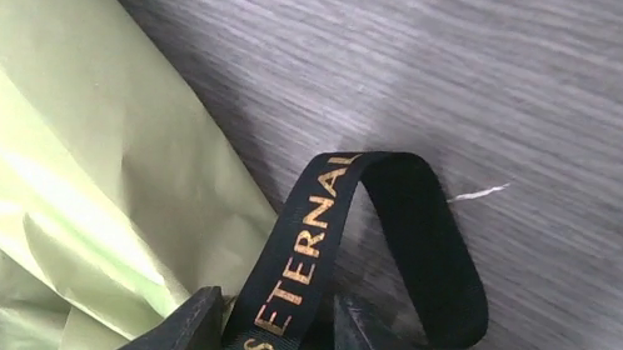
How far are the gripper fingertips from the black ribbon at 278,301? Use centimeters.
The black ribbon at 278,301 is 1.2 cm away.
